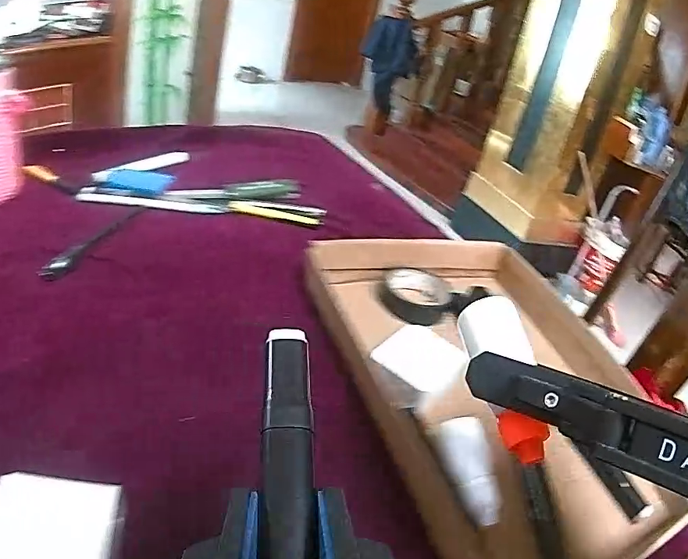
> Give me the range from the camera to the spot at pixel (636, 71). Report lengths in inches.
71.1 in
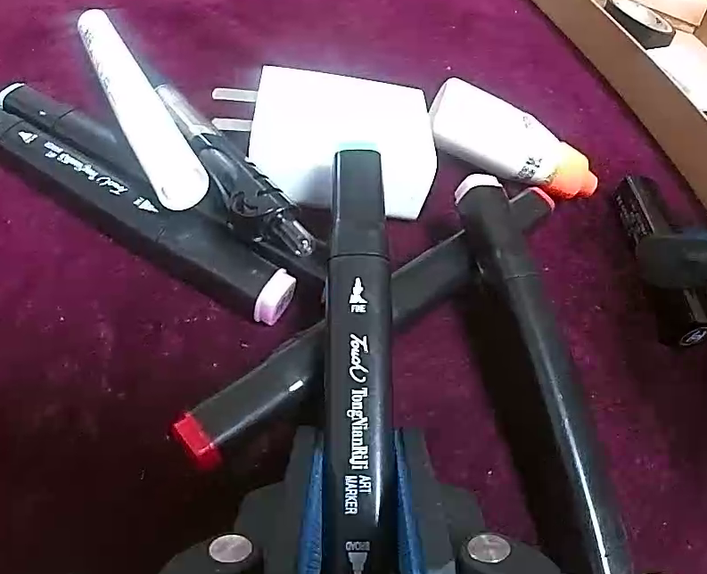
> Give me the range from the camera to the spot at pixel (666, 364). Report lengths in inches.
6.7 in
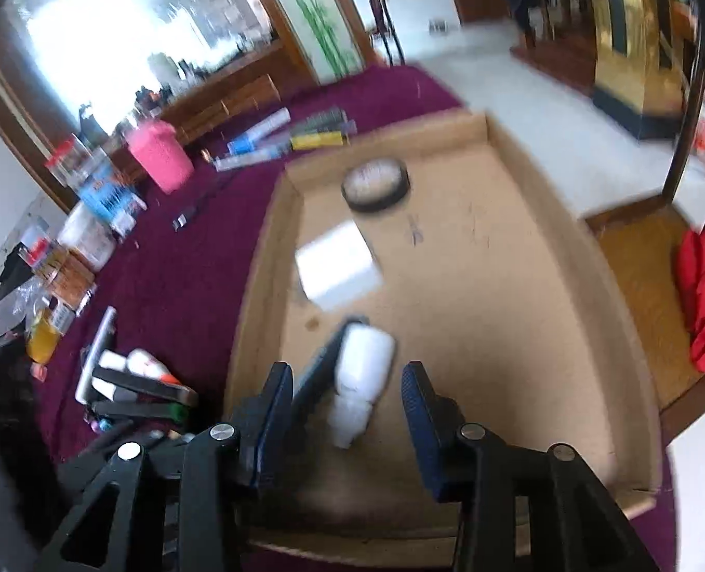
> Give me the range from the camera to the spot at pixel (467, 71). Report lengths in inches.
84.5 in
